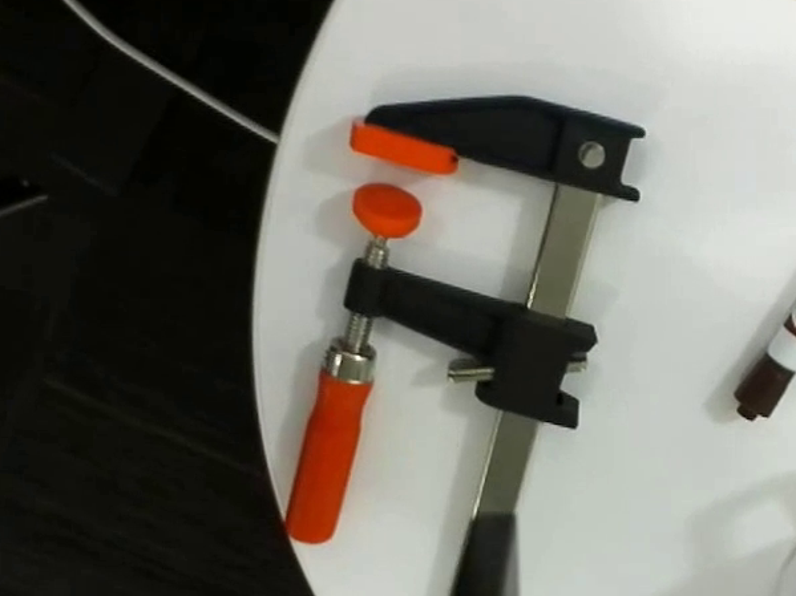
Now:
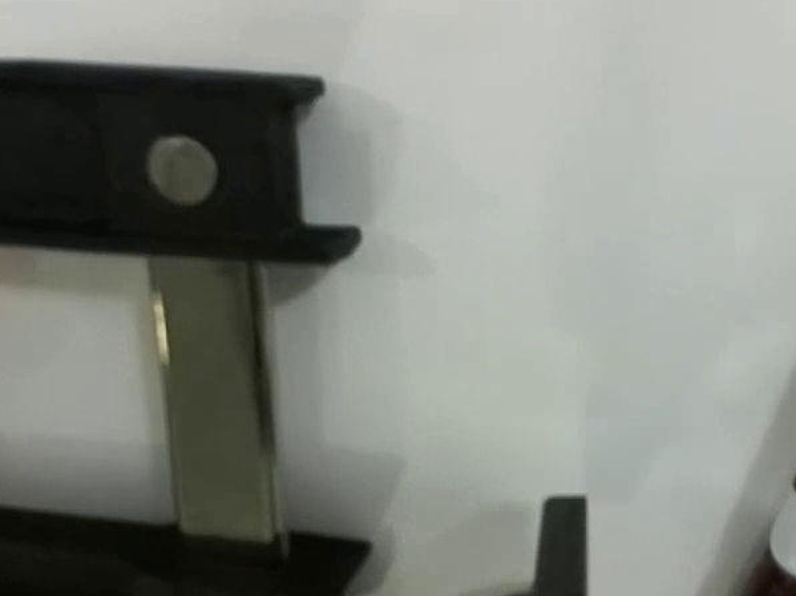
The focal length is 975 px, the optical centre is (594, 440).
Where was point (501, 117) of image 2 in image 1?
[700, 155]
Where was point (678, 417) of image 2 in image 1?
[738, 292]
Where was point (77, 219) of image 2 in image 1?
[536, 164]
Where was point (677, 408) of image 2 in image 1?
[738, 288]
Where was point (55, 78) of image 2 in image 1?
[549, 109]
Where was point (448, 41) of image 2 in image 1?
[688, 122]
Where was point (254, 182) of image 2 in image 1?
[616, 165]
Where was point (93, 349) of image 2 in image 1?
[497, 217]
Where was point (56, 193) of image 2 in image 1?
[531, 152]
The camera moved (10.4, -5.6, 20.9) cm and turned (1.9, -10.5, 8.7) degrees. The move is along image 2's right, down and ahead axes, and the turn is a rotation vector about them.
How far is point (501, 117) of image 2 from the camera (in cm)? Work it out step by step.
In image 1: (700, 155)
Lens distortion: small
With the camera's turn undone = (700, 155) rotated by (-1.9, 10.5, -8.7) degrees = (840, 154)
Disparity in x = 840 − 501 = 339 px
Pixels from centre = 840 − 594 = 246 px
Depth = (focal length × move right − pixels from centre × move ahead) ÷ disparity = (975 × 10.4 − 246 × 20.9) ÷ 339 = (10140 − 5141.4) ÷ 339 = 4998.6 ÷ 339 = 14.7 cm
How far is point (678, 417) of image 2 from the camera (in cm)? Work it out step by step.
In image 1: (738, 292)
Lens distortion: small
With the camera's turn undone = (738, 292) rotated by (-1.9, 10.5, -8.7) degrees = (903, 285)
Disparity in x = 903 − 678 = 225 px
Pixels from centre = 903 − 594 = 309 px
Depth = (focal length × move right − pixels from centre × move ahead) ÷ disparity = (975 × 10.4 − 309 × 20.9) ÷ 225 = (10140 − 6458.1) ÷ 225 = 3681.9 ÷ 225 = 16.4 cm
